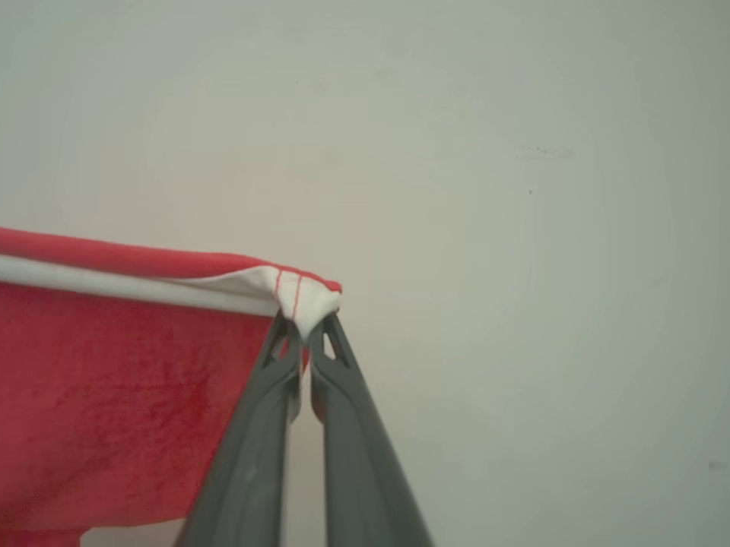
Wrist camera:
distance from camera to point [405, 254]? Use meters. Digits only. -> 0.346
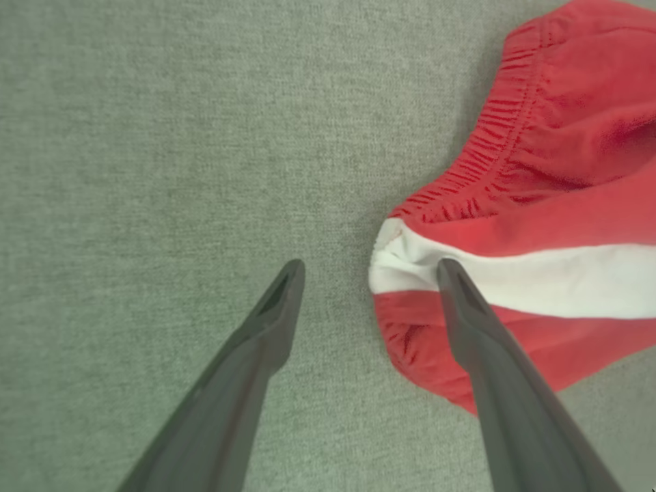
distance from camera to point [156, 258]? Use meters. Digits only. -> 0.111
